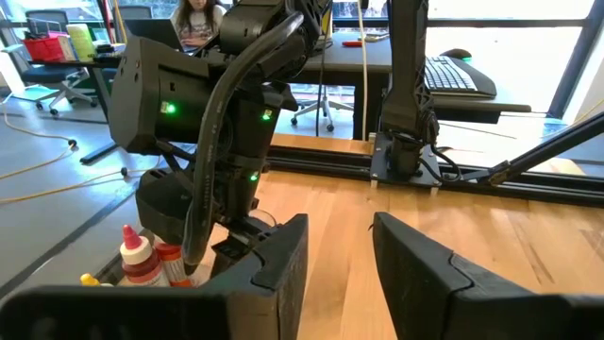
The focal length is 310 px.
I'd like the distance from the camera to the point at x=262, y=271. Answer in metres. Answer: 0.06m
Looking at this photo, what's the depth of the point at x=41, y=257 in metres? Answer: 1.47m
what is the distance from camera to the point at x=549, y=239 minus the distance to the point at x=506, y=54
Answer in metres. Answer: -2.04m
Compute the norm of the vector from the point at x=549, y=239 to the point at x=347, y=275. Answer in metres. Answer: 0.31m
